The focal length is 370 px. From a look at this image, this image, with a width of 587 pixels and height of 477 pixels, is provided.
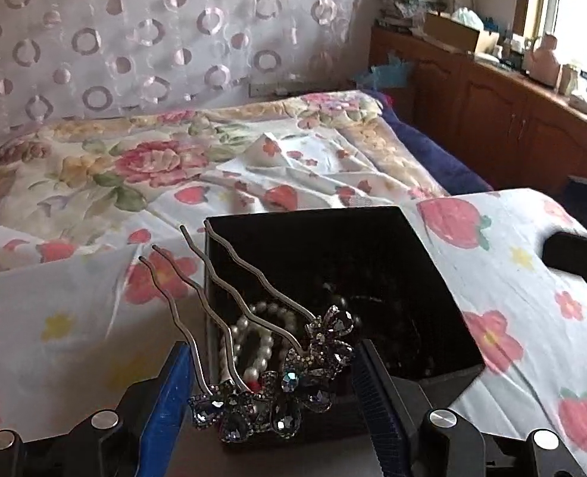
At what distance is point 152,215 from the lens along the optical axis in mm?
742

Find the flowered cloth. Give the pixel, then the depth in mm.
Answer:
[573, 328], 234 mm

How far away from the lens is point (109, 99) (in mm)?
1643

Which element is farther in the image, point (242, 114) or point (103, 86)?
point (103, 86)

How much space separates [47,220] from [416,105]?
1.749 m

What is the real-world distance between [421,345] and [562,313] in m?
0.161

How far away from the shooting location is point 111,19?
54.73 inches

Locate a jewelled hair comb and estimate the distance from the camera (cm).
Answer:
[275,387], 11.1 cm

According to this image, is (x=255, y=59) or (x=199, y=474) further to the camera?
(x=255, y=59)

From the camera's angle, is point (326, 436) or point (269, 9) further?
point (269, 9)

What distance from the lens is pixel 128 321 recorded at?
0.733 feet

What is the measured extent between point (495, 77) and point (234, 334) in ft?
5.175

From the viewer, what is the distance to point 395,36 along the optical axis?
1769mm

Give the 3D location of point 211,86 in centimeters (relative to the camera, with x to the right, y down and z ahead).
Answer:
(-43.4, -82.8, 183.7)

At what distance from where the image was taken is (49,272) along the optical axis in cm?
25.0

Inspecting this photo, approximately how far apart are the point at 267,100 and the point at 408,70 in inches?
31.69

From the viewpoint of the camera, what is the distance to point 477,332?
232 mm

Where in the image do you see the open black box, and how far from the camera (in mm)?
(442, 292), 186 mm

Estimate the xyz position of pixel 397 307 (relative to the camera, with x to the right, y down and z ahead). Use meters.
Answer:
(0.066, 0.043, 0.223)

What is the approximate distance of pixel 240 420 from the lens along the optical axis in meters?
0.107
